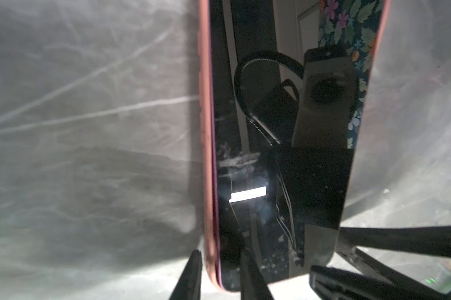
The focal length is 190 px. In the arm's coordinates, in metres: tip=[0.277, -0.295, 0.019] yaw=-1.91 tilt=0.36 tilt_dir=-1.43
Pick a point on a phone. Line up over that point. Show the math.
Phone: pixel (269, 182)
Going straight down, the gripper lands at: (219, 260)
Gap right in the image ≈ 0.025 m
Gap up in the image ≈ 0.037 m
Image right, in the arm's axes = (cos(yaw), sin(yaw)) = (cos(-1.91), sin(-1.91)) = (-0.333, -0.943)
Image up, in the arm's axes = (-sin(yaw), cos(yaw)) = (0.943, -0.333)
Move = gap right × image right + gap up × image up = 0.025 × (-0.333, -0.943) + 0.037 × (0.943, -0.333) = (0.027, -0.036) m
Goal = tip + move = (0.277, -0.295) + (0.027, -0.036) = (0.304, -0.331) m
Length of the move = √(0.027² + (-0.036)²) = 0.045 m
Lined up before moving (within 0.02 m)? 0.045 ≥ 0.02, so no
